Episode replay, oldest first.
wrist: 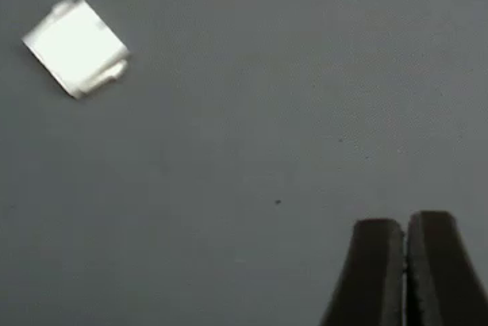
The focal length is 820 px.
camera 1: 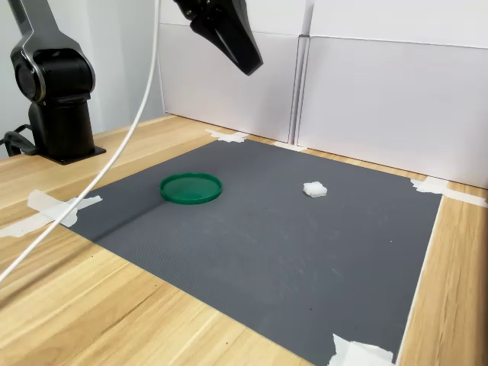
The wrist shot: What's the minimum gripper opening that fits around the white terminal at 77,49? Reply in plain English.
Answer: 3.1 cm
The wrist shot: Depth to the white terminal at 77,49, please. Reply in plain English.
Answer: About 28.1 cm.
